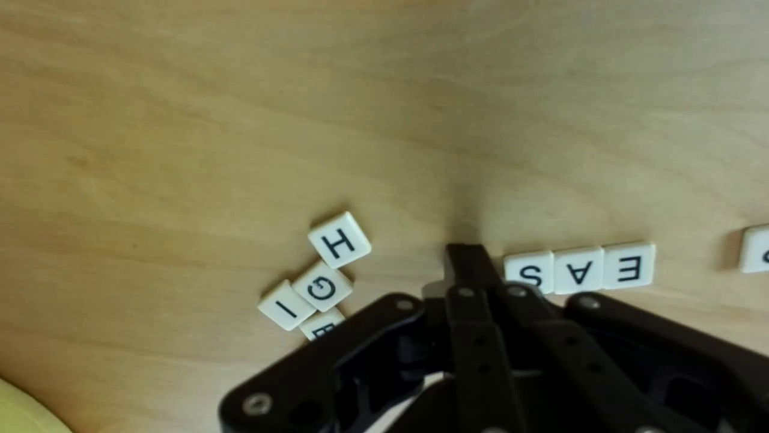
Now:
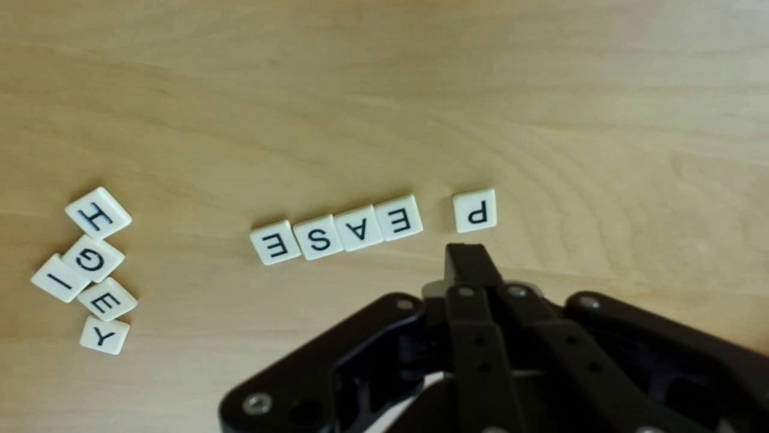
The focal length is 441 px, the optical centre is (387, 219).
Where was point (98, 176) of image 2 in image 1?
[348, 201]
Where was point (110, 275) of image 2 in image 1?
[336, 305]
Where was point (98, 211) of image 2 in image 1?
[342, 238]
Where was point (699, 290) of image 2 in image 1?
out of view
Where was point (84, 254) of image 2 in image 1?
[317, 282]
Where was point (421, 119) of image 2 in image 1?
[734, 138]
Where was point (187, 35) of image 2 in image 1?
[482, 43]
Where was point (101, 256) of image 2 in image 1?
[333, 285]
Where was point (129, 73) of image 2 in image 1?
[407, 88]
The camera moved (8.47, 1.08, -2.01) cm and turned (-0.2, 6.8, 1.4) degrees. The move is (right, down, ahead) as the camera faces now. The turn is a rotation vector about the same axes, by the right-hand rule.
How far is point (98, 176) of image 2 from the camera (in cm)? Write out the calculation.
In image 1: (348, 201)
Lens distortion: small
Without the rotation = (348, 201) rotated by (0.2, -6.8, -1.4) degrees = (294, 201)
Parallax in x = 294 - 98 = 196 px
Pixels from centre = 294 - 387 = -93 px
Depth = (focal length · move right - pixels from centre · move ahead) / parallax = (441 · 8.47 - (-93) · (-2.01)) / 196 = (3735.27 - 186.93) / 196 = 3548.34 / 196 = 18.1 cm
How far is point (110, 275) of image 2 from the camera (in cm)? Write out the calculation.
In image 1: (336, 305)
Lens distortion: small
Without the rotation = (336, 305) rotated by (0.2, -6.8, -1.4) degrees = (284, 307)
Parallax in x = 284 - 110 = 174 px
Pixels from centre = 284 - 387 = -103 px
Depth = (focal length · move right - pixels from centre · move ahead) / parallax = (441 · 8.47 - (-103) · (-2.01)) / 174 = (3735.27 - 207.03) / 174 = 3528.24 / 174 = 20.3 cm
